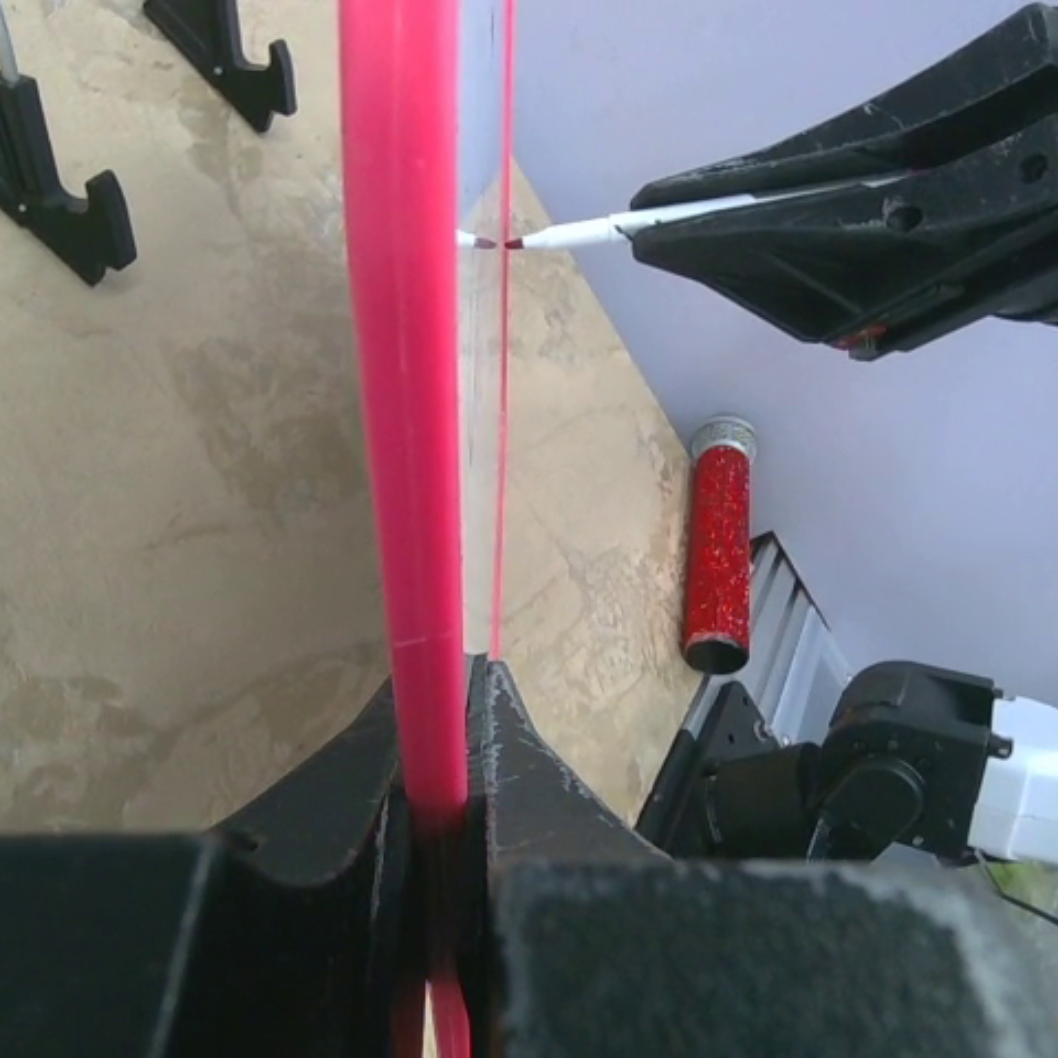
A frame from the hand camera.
For a 6 cm opening, is the red glittery tube narrow enough?
=> Yep.
Report the point-to-point distance between the marker at (618, 225) and the red glittery tube at (721, 450).
=> 38.1 cm.
Compare the depth of the red glittery tube and the marker at (618, 225). Which is farther?
=> The red glittery tube.
